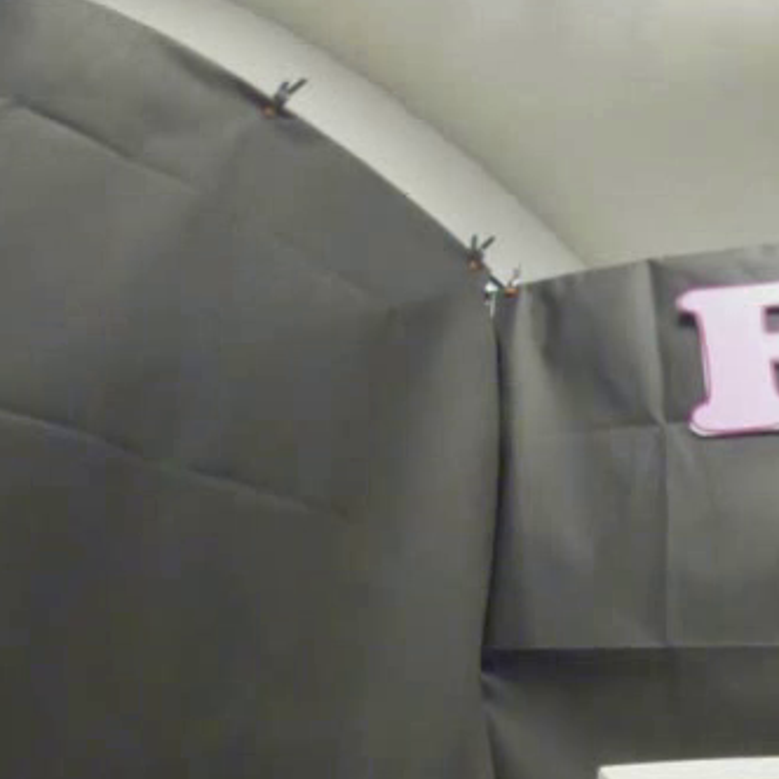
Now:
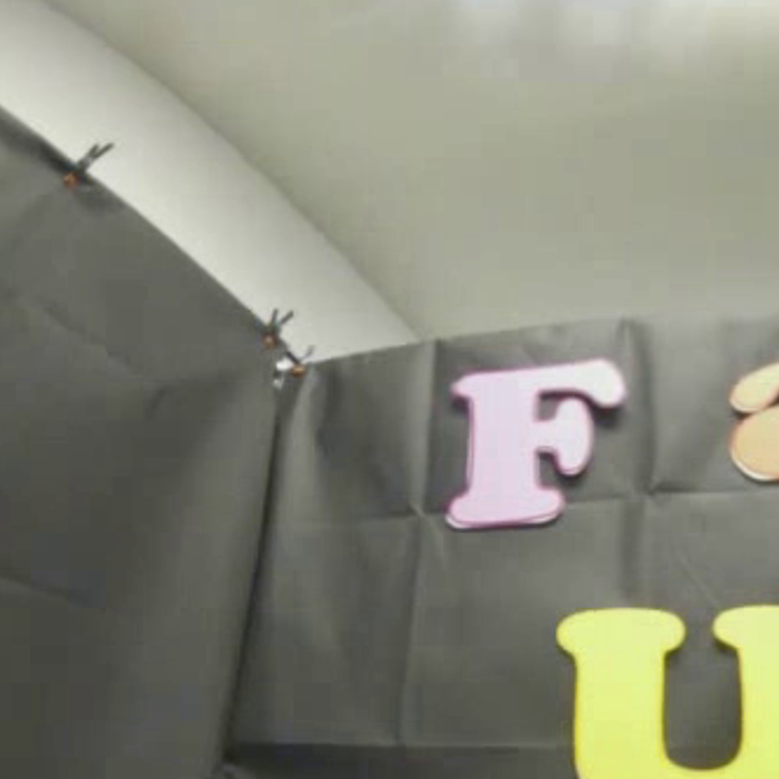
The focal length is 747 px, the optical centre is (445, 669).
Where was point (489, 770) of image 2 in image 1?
[755, 670]
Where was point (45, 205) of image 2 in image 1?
[252, 135]
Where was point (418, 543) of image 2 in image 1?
[663, 450]
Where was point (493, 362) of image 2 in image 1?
[713, 279]
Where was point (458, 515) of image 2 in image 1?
[702, 422]
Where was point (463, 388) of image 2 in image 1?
[688, 303]
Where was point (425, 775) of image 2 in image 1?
[696, 679]
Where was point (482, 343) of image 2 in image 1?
[695, 262]
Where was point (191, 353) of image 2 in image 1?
[410, 275]
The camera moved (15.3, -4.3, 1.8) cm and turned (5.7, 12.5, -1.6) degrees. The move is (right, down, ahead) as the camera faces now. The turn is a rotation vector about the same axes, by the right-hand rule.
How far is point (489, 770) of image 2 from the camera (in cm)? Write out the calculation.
Match in image 1: (755, 670)
Lens distortion: too large to triangulate
Depth ≈ 101.3 cm
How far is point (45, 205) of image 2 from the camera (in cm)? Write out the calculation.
Match in image 1: (252, 135)
Lens distortion: too large to triangulate
Depth ≈ 78.8 cm
